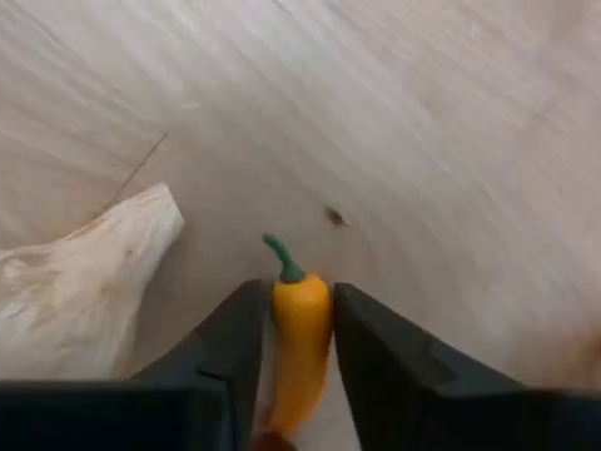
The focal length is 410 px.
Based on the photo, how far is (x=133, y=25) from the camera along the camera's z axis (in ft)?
0.30

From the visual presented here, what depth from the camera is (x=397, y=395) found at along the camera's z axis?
0.231 ft

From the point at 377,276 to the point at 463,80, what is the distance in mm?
54

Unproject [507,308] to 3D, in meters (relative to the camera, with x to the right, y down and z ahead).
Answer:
(0.059, 0.024, 0.120)

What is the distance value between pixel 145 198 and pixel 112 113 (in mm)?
22

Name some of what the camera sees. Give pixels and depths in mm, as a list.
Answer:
- small orange pepper (298,345): 102 mm

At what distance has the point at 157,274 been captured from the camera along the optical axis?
4.19 inches

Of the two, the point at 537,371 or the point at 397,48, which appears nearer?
the point at 397,48

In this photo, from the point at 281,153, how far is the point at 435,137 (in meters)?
0.04

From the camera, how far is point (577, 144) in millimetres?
110

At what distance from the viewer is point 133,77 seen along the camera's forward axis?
0.307 feet

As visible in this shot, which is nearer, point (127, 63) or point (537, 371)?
point (127, 63)

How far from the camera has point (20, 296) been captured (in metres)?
0.07

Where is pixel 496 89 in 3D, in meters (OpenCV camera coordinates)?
(0.048, -0.033, 0.104)

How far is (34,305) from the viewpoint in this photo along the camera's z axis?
72 millimetres

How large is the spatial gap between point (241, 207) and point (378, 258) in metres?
0.04

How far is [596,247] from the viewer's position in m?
0.12

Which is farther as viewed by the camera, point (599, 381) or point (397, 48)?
point (599, 381)
